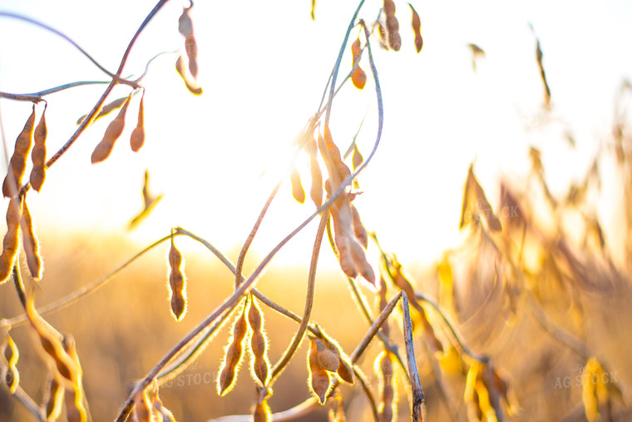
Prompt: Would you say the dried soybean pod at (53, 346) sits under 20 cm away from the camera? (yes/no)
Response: No.

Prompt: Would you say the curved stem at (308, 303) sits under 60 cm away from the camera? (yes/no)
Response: Yes.

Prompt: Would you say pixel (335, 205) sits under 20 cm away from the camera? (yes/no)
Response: No.

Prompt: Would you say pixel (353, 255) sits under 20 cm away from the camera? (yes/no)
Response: No.

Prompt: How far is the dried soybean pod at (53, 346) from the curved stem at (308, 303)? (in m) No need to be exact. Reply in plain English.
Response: Taking depth into account, the dried soybean pod at (53, 346) and the curved stem at (308, 303) are 0.12 m apart.

